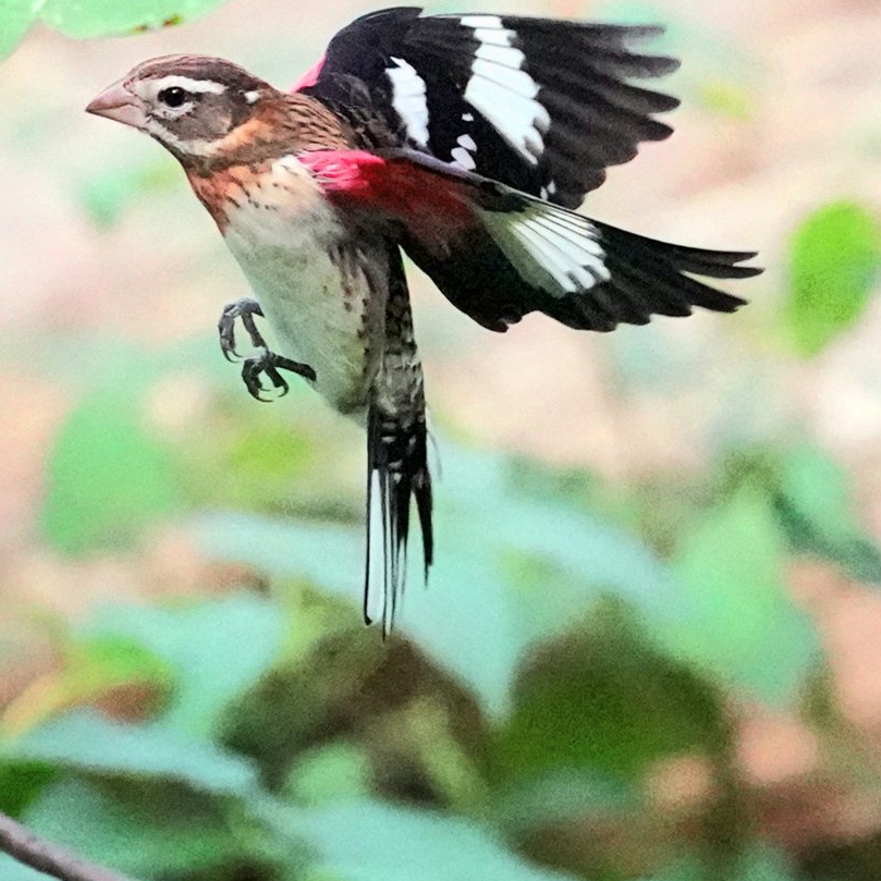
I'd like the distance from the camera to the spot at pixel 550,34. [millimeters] ~499 millimeters
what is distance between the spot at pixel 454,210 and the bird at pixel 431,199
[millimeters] ~6 millimeters
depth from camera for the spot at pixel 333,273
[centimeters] ~47.9 centimeters
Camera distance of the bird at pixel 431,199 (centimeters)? ~45.5 centimeters
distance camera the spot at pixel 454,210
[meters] ~0.459 meters
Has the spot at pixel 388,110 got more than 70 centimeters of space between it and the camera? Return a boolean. False
